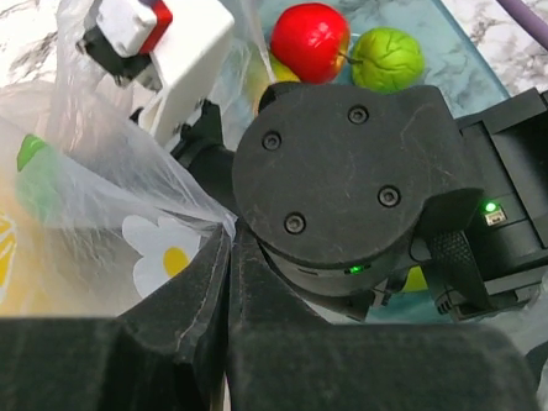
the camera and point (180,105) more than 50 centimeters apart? No.
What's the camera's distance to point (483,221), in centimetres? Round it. 20
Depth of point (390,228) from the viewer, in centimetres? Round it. 13
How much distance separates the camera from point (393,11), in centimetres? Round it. 58
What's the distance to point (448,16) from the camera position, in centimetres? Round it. 48
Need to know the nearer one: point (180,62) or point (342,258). point (342,258)
